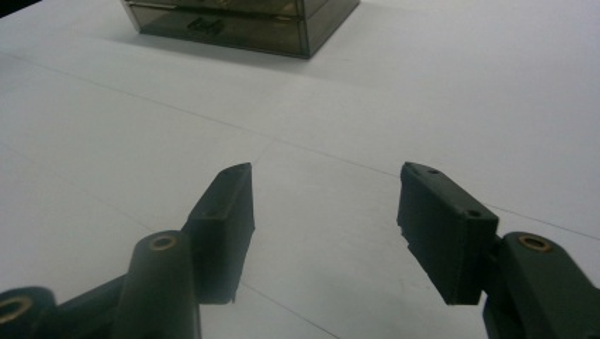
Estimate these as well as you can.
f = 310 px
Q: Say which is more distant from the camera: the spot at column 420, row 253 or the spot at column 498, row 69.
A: The spot at column 498, row 69
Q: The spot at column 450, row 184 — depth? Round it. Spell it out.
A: Nine centimetres
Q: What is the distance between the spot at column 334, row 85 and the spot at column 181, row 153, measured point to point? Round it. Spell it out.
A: Thirteen centimetres
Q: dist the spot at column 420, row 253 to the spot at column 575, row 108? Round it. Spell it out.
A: Nineteen centimetres
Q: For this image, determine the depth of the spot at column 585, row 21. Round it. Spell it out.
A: Twenty-six centimetres
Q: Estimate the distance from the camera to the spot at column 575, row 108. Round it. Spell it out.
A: Nineteen centimetres
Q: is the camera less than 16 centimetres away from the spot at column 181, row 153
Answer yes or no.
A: No
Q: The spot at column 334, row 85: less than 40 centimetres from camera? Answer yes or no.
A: Yes
